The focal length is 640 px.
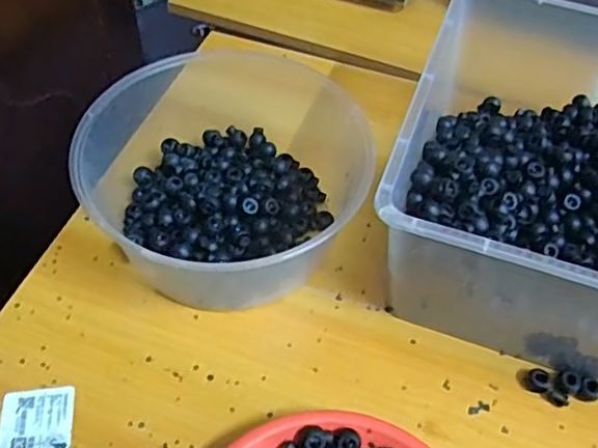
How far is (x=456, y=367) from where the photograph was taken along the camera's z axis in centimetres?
49.2

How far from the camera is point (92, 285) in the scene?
0.524m

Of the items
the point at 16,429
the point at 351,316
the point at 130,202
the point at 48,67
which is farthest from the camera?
the point at 48,67

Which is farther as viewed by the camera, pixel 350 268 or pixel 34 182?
pixel 34 182

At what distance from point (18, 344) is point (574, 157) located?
18.81 inches

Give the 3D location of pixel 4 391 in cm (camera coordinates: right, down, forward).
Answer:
(-21.6, 12.3, 46.6)

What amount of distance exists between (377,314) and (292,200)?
125 millimetres

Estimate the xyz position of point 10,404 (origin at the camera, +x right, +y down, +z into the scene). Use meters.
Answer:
(-0.208, 0.131, 0.459)

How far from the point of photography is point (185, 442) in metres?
0.448

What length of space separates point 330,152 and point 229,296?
161 mm

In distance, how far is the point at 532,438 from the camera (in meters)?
0.459

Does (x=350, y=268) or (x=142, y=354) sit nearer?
(x=142, y=354)

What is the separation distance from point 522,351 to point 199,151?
0.324 m

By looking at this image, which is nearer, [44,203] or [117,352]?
[117,352]

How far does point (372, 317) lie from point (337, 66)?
0.307 m

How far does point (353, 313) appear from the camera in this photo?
0.515m

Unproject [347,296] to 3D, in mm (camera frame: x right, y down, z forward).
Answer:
(40, 59, 525)

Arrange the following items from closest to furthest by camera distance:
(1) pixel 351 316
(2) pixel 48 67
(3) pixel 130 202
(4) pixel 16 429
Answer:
(4) pixel 16 429 → (1) pixel 351 316 → (3) pixel 130 202 → (2) pixel 48 67

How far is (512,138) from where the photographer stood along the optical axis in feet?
1.797

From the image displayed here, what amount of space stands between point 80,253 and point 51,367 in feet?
0.335

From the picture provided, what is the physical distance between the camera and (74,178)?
18.10 inches

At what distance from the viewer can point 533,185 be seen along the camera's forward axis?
52.3cm

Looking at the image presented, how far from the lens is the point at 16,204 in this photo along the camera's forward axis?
0.648m
